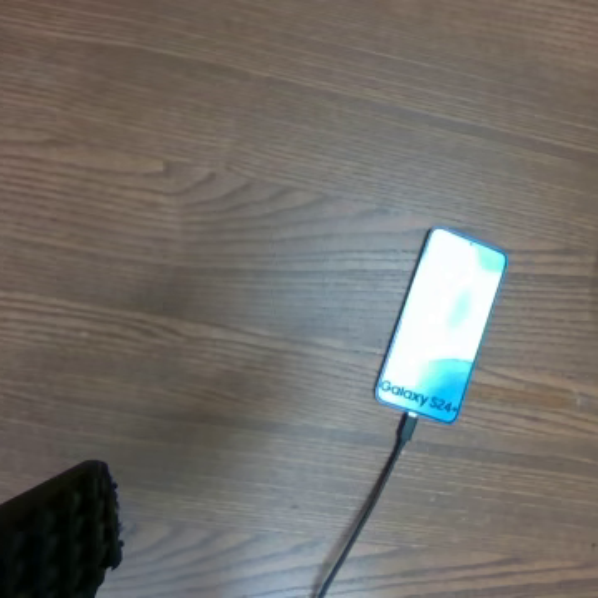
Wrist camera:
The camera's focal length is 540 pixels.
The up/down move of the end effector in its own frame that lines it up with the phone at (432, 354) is 17.3 cm down.
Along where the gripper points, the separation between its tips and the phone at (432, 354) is 32.4 cm.
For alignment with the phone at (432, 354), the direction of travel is right.
